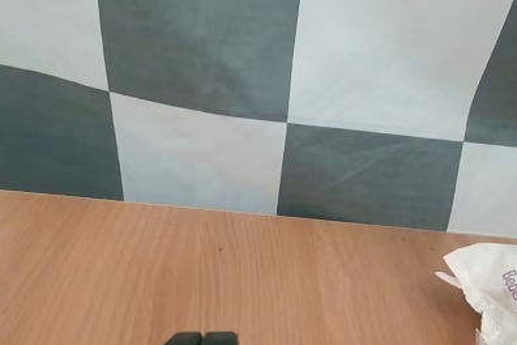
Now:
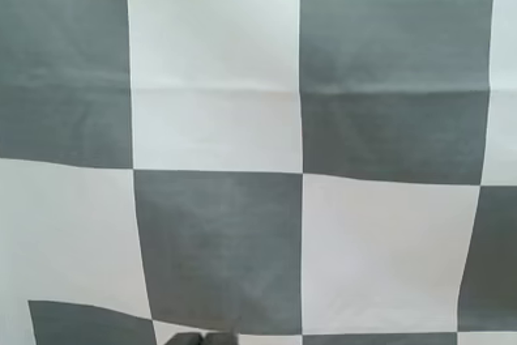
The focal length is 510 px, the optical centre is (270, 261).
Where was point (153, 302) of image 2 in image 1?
[110, 68]
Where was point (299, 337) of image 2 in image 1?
[283, 125]
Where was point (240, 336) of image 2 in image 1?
[214, 118]
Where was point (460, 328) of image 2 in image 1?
[467, 138]
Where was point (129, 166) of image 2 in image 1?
out of view
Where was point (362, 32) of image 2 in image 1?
out of view
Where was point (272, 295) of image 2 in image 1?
[256, 70]
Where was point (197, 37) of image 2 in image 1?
out of view
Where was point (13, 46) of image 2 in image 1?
out of view
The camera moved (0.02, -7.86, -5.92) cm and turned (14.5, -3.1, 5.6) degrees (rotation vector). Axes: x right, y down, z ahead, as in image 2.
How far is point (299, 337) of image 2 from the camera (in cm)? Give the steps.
Same point in image 1: (283, 125)
Lens distortion: small
Without the rotation = (283, 125) rotated by (-14.5, 3.1, -5.6) degrees = (303, 255)
Shift in y = 255 - 337 = -82 px
Pixels from centre = 255 - 261 = -6 px
Depth = (focal length · move down - pixels from centre · move ahead) / shift = (510 · (-7.86) - (-6) · (-5.92)) / (-82) = (-4008.6 - 35.52) / (-82) = -4044.12 / (-82) = 49.3 cm
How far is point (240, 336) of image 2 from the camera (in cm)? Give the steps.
Same point in image 1: (214, 118)
Lens distortion: small
Without the rotation = (214, 118) rotated by (-14.5, 3.1, -5.6) degrees = (236, 255)
Shift in y = 255 - 336 = -81 px
Pixels from centre = 255 - 261 = -6 px
Depth = (focal length · move down - pixels from centre · move ahead) / shift = (510 · (-7.86) - (-6) · (-5.92)) / (-81) = (-4008.6 - 35.52) / (-81) = -4044.12 / (-81) = 49.9 cm
